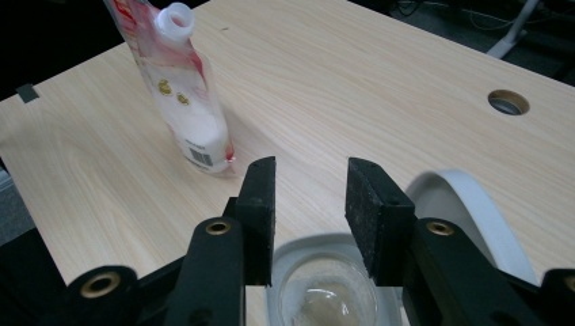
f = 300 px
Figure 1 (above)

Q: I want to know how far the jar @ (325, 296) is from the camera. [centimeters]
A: 26.0 centimeters
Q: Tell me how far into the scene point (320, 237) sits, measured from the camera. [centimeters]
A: 28.4 centimeters
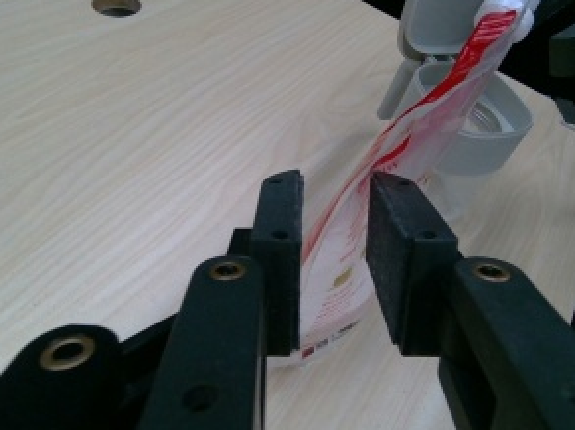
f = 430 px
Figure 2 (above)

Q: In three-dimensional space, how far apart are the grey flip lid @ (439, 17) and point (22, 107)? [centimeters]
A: 31.9 centimeters
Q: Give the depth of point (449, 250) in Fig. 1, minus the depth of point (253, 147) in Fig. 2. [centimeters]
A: -29.5 centimeters
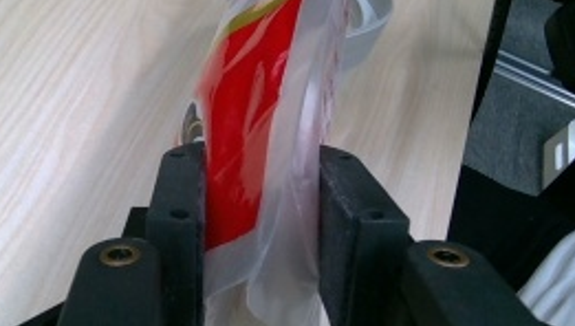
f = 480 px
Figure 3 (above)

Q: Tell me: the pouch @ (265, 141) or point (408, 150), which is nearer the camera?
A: the pouch @ (265, 141)
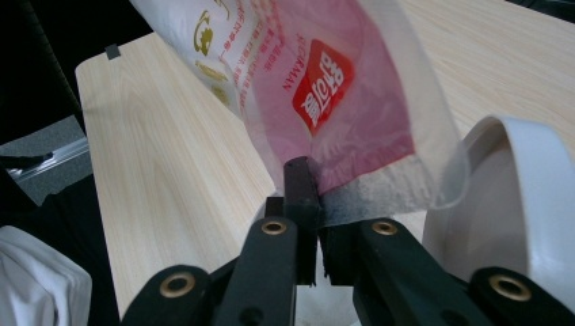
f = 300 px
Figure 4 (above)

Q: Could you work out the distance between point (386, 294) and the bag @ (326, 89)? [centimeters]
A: 6.0 centimeters
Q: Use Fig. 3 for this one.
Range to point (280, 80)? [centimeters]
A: 10.7 centimeters
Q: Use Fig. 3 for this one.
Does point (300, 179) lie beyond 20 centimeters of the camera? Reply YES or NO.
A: NO
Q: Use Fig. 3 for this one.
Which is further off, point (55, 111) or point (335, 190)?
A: point (55, 111)
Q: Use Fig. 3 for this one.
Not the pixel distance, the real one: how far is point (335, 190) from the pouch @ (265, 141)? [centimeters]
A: 1.8 centimeters
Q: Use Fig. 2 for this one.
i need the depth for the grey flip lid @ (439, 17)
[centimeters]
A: 27.2 centimeters
